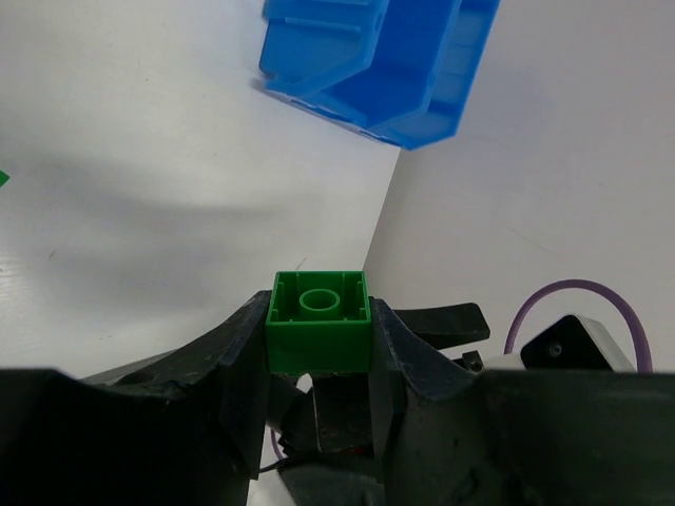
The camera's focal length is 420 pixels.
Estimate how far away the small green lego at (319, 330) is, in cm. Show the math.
Actual span ≈ 3.5 cm
Edge pixels: (319, 271), (319, 373)
Span in pixels = 373 - 271 = 102 px
Distance = focal length * actual span / span in pixels = 420 * 3.5 / 102 = 14.4 cm
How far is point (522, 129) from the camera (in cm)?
66.1
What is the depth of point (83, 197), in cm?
27.9
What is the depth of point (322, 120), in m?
0.488
